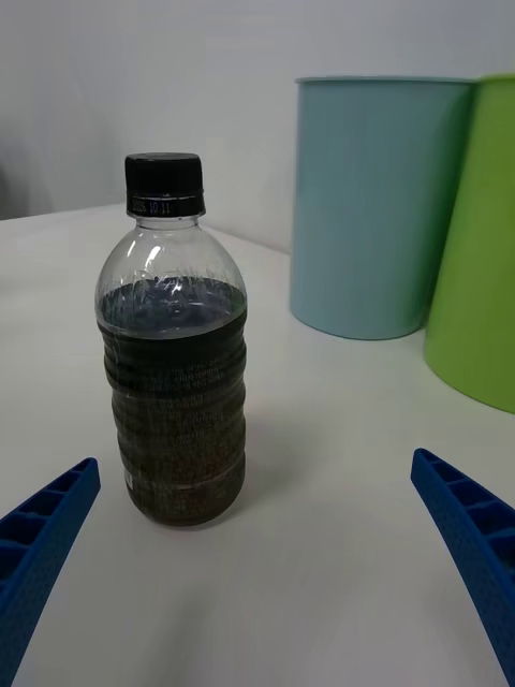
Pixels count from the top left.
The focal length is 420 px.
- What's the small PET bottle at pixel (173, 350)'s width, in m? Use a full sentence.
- The physical width of the small PET bottle at pixel (173, 350) comes out to 0.062 metres.
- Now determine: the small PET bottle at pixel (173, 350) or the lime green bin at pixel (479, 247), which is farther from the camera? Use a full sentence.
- As for the small PET bottle at pixel (173, 350) and the lime green bin at pixel (479, 247), the farther away is the lime green bin.
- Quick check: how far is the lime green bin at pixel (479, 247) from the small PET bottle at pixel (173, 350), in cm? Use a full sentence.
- The direct distance between the lime green bin at pixel (479, 247) and the small PET bottle at pixel (173, 350) works out to 24.3 centimetres.
